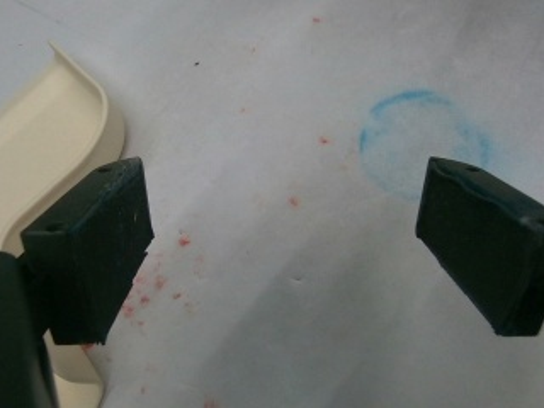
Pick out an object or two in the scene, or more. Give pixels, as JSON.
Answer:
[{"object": "faint blue ring", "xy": [422, 140]}]

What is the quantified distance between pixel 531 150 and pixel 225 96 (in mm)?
126

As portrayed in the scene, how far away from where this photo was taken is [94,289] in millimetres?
73

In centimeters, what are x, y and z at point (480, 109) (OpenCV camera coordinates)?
(7.9, -3.6, 14.1)

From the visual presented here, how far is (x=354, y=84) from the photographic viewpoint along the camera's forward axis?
16.0 centimetres

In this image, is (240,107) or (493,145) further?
(240,107)

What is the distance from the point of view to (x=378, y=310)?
0.119 m

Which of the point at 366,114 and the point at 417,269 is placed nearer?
the point at 417,269

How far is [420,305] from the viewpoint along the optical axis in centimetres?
11.7

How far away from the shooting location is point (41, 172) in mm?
179

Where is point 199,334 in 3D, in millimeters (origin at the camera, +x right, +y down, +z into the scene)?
(-25, 46, 128)

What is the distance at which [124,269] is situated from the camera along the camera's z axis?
8.8 centimetres

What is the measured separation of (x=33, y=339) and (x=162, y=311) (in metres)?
0.085

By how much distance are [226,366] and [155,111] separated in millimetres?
124

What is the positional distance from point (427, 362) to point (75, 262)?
0.099 metres

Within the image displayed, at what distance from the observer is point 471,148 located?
0.135 meters

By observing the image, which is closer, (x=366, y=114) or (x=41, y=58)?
(x=366, y=114)

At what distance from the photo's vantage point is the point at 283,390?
4.53 inches
